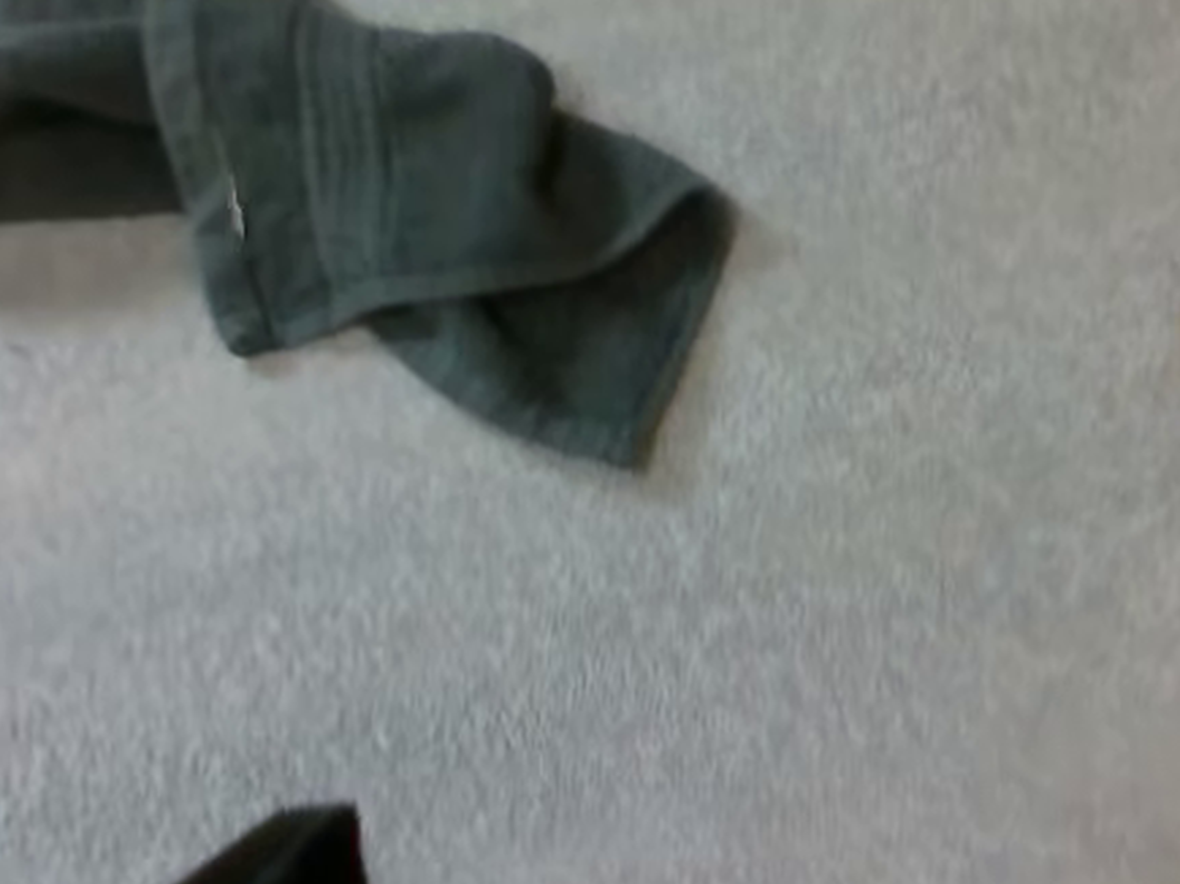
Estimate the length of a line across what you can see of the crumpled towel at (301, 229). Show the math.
Physical size ≈ 10.5 cm
Edge pixels: (245, 356), (390, 28)
Size in pixels = √((390 − 245)² + (356 − 28)²) = 359 px
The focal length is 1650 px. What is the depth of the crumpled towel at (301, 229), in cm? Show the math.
Depth = focal length × physical size ÷ size in pixels = 1650 × 10.5 ÷ 359 = 48.3 cm
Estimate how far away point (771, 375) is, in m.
0.46
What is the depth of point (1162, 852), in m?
0.40
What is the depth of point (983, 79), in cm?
49.2
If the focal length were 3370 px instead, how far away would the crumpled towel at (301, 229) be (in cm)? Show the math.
Depth = focal length × physical size ÷ size in pixels = 3370 × 10.5 ÷ 359 = 98.6 cm
